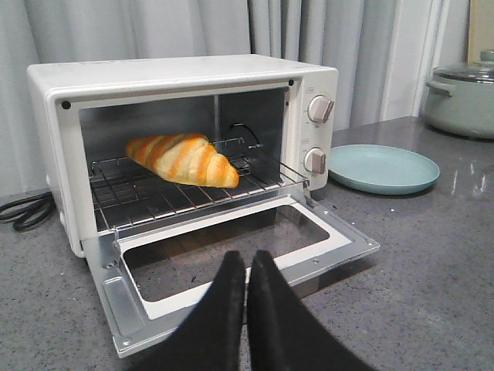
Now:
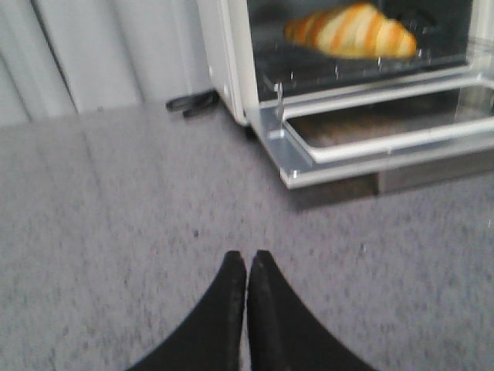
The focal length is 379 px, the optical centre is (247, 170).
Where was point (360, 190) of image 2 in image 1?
hidden
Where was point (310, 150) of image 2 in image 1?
[144, 300]
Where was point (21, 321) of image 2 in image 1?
out of view
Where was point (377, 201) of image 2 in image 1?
hidden
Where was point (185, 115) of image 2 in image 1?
[16, 227]
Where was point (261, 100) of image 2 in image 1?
[99, 230]
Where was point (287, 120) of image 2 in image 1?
[124, 256]
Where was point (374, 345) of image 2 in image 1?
out of view
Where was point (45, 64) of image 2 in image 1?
out of view
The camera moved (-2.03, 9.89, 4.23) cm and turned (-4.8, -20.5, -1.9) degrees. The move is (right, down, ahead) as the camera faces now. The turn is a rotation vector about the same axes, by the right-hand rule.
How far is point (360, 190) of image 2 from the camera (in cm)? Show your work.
Match in image 1: hidden, so can't triangulate
Depth by eye ~ 31.1 cm
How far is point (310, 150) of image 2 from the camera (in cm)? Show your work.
Match in image 1: (144, 300)
Lens distortion: small
Corrected for the turn = (144, 300) rotated by (4.8, 20.5, 1.9) degrees = (279, 261)
Disparity in y = 261 - 150 = 111 px
Pixels from centre = 261 - 170 = 91 px
Depth = (focal length * move down - pixels from centre * move ahead) / disparity = (379 * 9.89 - 91 * 4.23) / 111 = (3748.31 - 384.93) / 111 = 3363.38 / 111 = 30.3 cm
